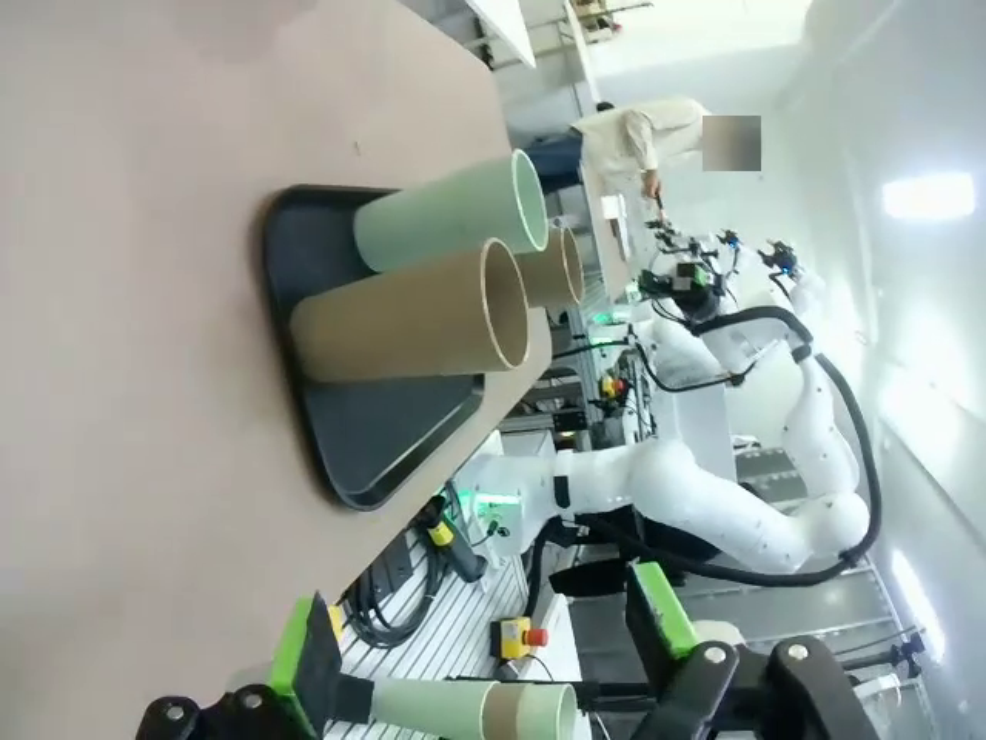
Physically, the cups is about 166 mm in length.
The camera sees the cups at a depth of 333 mm.
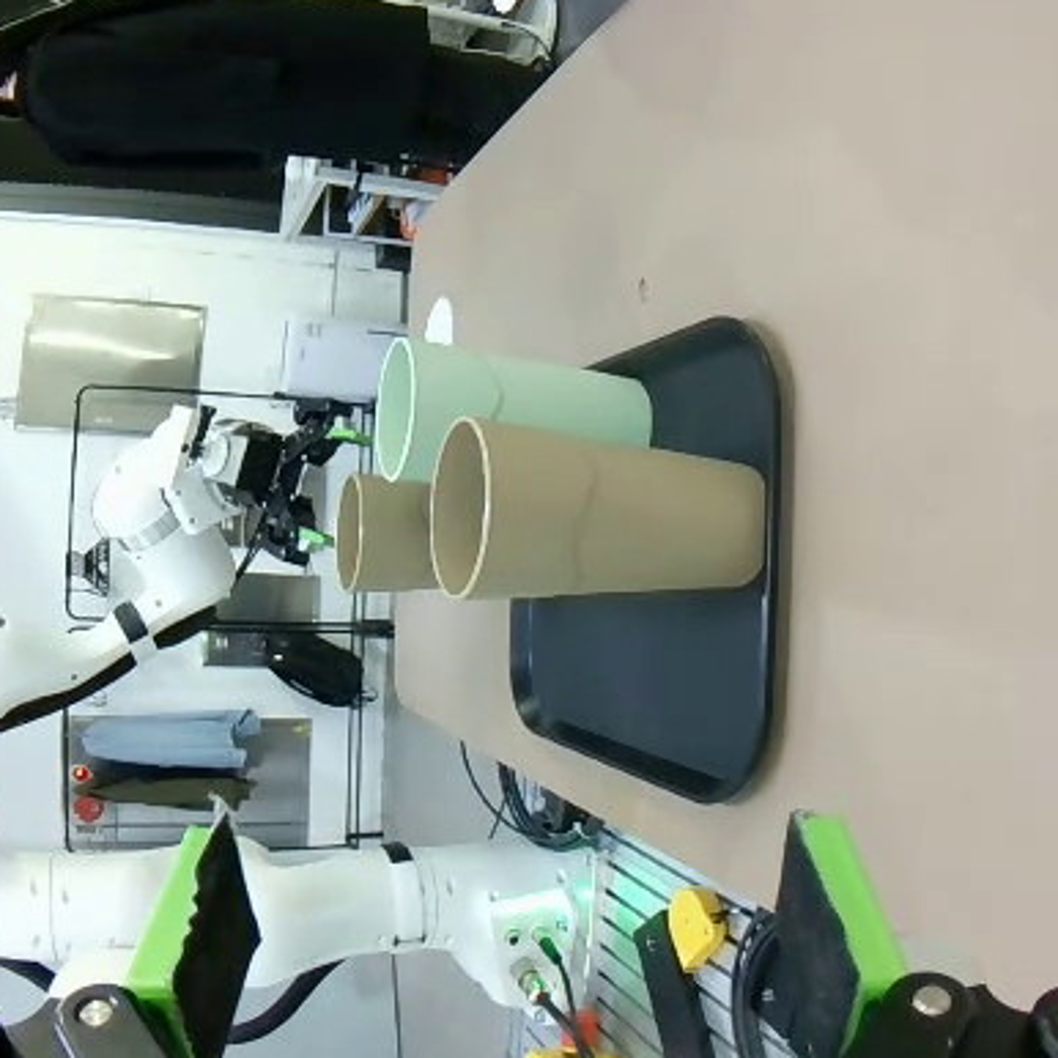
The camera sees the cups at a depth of 441 mm.
